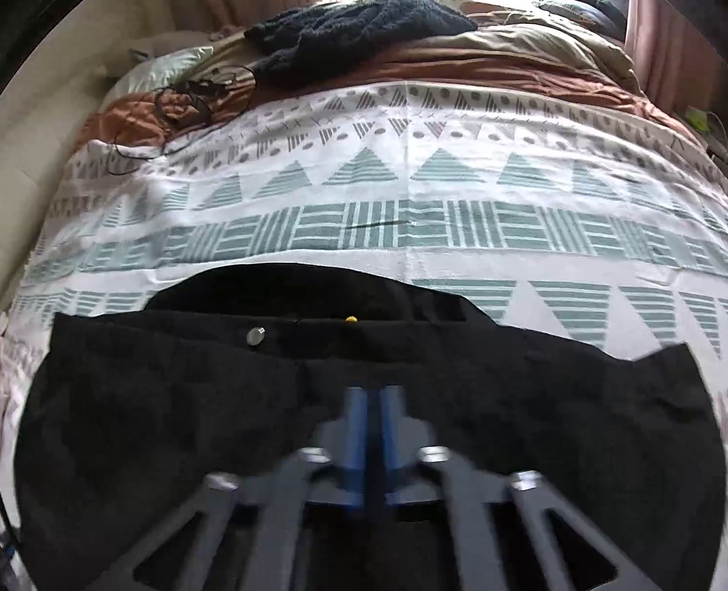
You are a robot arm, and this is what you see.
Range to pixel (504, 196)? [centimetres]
23.4 cm
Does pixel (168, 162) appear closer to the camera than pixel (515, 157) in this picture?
no
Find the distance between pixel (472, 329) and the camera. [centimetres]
14.7 cm
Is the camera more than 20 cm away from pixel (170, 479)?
no
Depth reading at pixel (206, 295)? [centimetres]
18.2 cm
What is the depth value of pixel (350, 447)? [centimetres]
8.2 cm
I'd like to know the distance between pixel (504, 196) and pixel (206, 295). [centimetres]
24.8 cm
